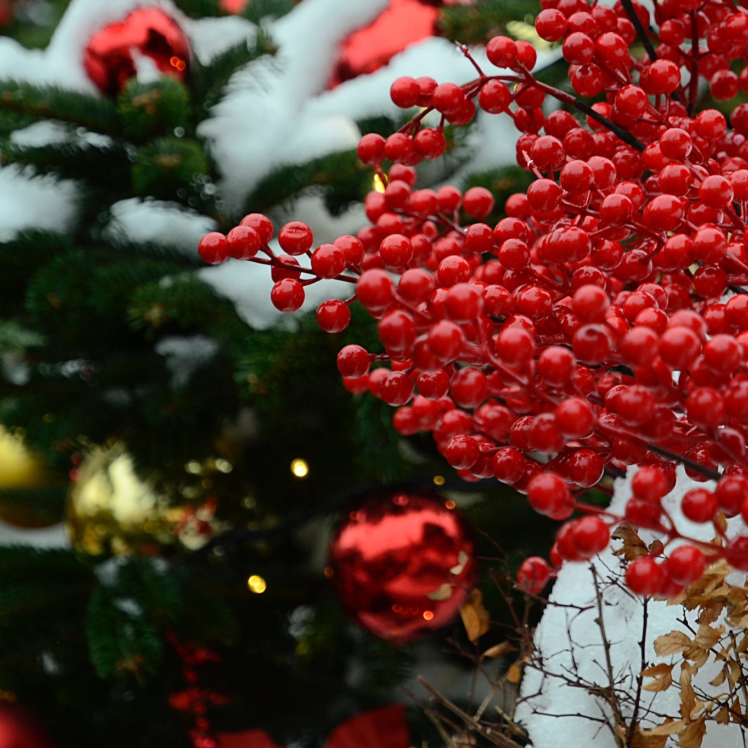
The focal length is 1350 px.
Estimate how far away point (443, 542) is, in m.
0.62
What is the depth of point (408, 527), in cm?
61.8
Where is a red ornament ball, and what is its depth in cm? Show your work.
Position in the image: (402, 564)
Endpoints: (370, 630), (436, 496)
Span in the image = √((436 − 370)² + (630 − 496)²) = 149 px
Actual span ≈ 6.8 cm
Distance from the camera = focal length × actual span ÷ span in the image = 1350 × 6.8 ÷ 149 = 61.6 cm
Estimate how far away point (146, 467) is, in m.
0.69
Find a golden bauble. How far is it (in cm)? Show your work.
Position in the image: (131, 509)
Endpoints: (71, 494), (222, 529)
Span in the image = √((222 − 71)² + (529 − 494)²) = 155 px
Actual span ≈ 8.0 cm
Distance from the camera = focal length × actual span ÷ span in the image = 1350 × 8.0 ÷ 155 = 69.7 cm
